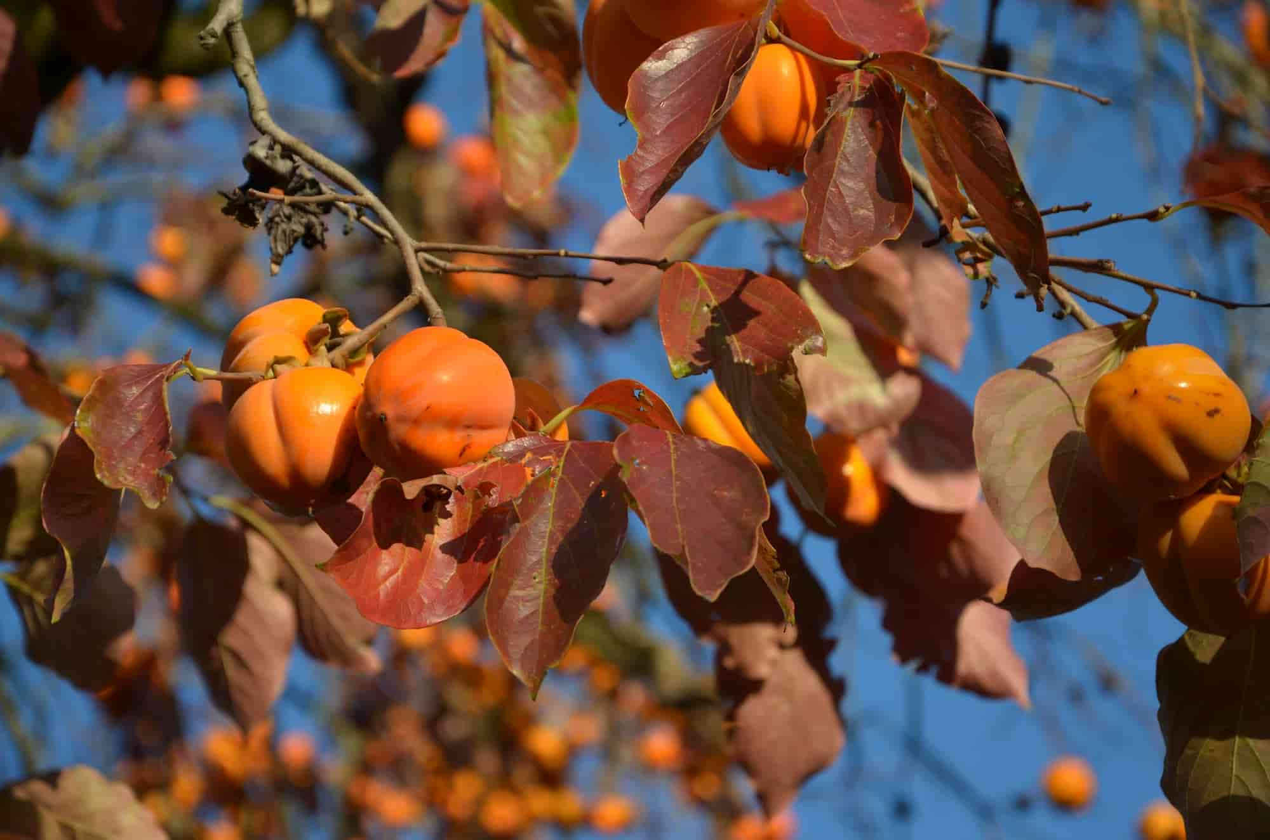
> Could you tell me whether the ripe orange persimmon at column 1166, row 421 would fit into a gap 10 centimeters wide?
yes
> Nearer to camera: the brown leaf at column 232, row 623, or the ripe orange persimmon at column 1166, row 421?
ripe orange persimmon
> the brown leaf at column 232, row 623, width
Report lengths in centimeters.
5.7
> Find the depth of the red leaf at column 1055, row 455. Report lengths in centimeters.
70.3
